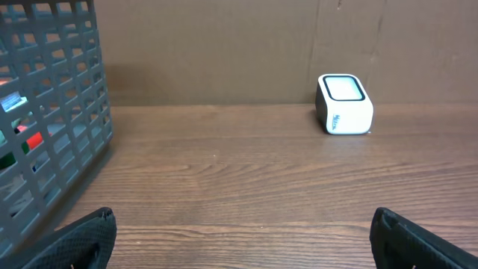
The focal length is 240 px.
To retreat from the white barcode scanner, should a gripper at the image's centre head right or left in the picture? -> left
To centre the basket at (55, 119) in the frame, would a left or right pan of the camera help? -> left
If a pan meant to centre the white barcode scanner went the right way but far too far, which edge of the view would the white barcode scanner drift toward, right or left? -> left
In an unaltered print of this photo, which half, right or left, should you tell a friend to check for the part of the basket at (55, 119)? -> left
